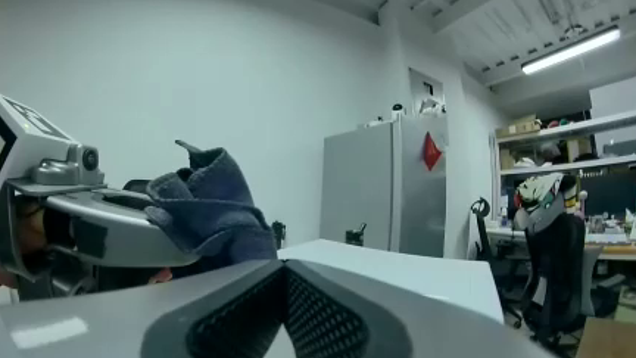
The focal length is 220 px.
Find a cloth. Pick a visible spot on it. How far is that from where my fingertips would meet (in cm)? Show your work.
Where the fingertips would meet: pixel (276, 255), depth ~ 10.7 cm
Cloth: pixel (203, 206), depth ~ 12.1 cm
Forward = object depth - fingertip depth = 12.1 - 10.7 = 1.4 cm
Right of the fingertips ~ -4.3 cm
Down from the fingertips ~ -2.1 cm
Straight-line distance = sqrt(forward**2 + right**2 + down**2) = sqrt(1.4**2 + (-4.3)**2 + (-2.1)**2) = 5.0 cm
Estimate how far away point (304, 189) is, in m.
1.403
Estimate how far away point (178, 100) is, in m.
1.212
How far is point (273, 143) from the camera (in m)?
1.374
